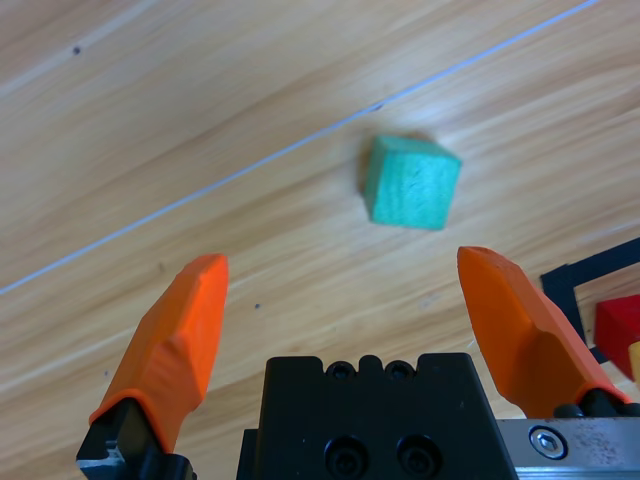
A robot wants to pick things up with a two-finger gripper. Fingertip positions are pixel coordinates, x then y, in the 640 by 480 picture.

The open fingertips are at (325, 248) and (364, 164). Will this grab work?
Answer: No

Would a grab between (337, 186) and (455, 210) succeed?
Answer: Yes

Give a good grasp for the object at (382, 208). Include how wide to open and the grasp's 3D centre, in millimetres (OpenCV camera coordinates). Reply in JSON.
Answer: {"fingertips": [[388, 234], [423, 110]], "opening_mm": 75, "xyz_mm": [50, -39, 229]}

